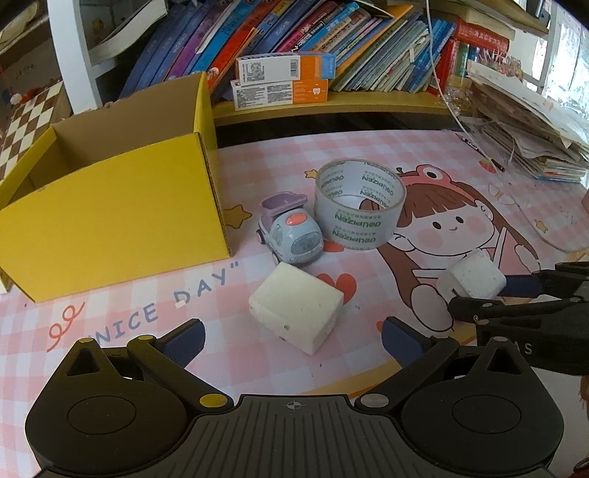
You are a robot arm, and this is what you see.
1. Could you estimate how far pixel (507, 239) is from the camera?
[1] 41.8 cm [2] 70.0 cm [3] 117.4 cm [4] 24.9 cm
[4]
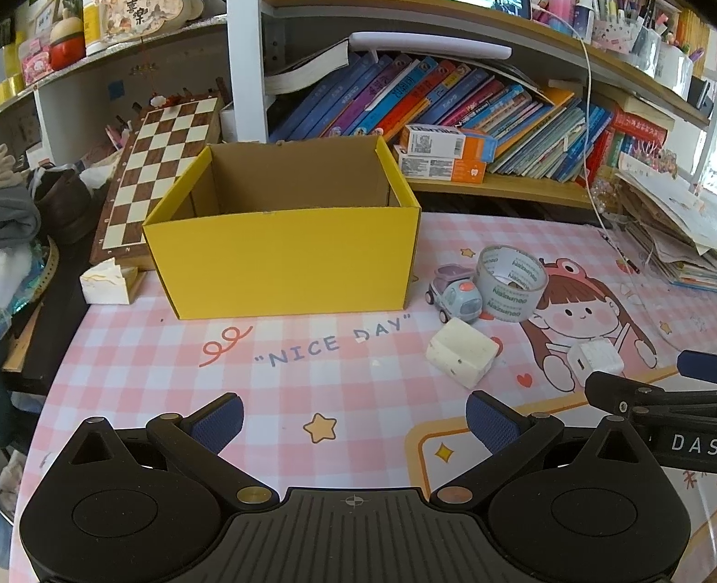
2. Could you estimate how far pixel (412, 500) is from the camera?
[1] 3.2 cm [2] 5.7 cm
[2]
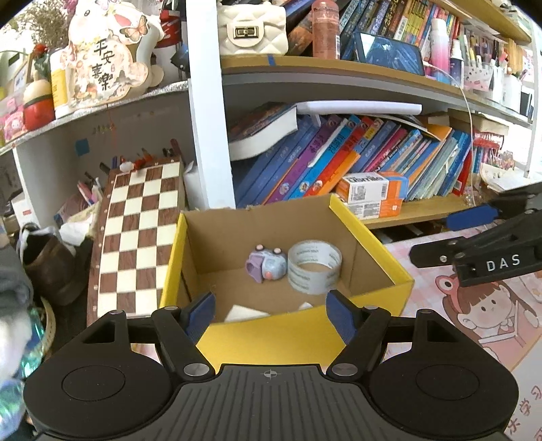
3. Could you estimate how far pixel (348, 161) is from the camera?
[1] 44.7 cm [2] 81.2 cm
[1]
